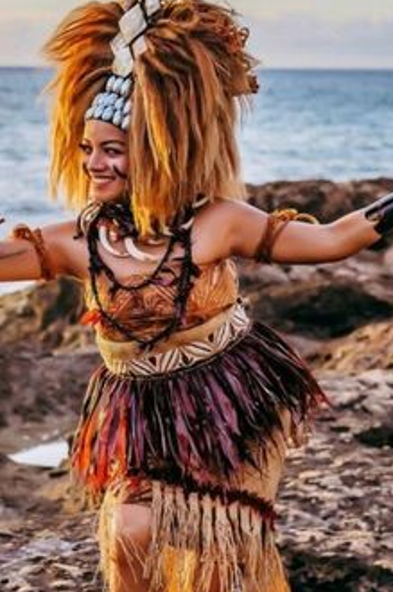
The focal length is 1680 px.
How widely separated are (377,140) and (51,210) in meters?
32.0

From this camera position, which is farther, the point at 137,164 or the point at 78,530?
the point at 78,530

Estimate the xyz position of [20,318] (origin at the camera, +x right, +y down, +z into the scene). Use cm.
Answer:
(-123, 16, 1176)

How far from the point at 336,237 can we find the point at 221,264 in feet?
0.97

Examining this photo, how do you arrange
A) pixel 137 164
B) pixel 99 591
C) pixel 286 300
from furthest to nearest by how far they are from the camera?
pixel 286 300 → pixel 99 591 → pixel 137 164

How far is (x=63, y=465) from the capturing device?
7.31m

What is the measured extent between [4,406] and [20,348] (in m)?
0.81

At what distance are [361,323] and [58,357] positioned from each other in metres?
2.12

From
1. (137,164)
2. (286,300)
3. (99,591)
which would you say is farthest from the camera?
(286,300)

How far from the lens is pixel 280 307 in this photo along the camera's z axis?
1023 centimetres

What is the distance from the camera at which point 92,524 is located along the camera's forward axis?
5875mm

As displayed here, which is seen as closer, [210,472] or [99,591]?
[210,472]

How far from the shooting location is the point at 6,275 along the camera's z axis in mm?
4324

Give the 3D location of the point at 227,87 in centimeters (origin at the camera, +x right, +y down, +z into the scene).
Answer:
(8, -53, 425)

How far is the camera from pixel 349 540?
5735 mm

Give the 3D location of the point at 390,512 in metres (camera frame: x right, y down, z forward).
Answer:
(0.68, 0.76, 6.01)

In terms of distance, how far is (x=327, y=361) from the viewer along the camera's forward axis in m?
9.31

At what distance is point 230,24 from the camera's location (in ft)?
14.1

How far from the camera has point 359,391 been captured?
297 inches

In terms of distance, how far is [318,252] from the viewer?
4212mm

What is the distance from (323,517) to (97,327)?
6.43 ft

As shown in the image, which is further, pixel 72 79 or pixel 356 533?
pixel 356 533

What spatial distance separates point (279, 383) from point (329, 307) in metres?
5.94
